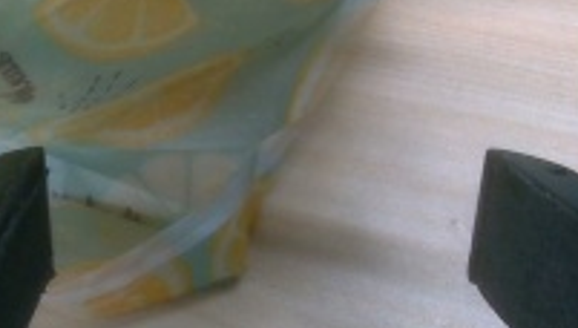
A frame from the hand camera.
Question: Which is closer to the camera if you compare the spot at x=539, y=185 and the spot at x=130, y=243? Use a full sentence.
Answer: From the camera's viewpoint, the closer of the spot at x=539, y=185 and the spot at x=130, y=243 is the spot at x=539, y=185.

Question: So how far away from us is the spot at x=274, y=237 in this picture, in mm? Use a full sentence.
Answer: The spot at x=274, y=237 has a depth from the camera of 162 mm.

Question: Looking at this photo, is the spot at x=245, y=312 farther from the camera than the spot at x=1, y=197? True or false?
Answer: true

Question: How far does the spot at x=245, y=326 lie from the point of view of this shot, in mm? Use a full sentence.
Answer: The depth of the spot at x=245, y=326 is 151 mm.

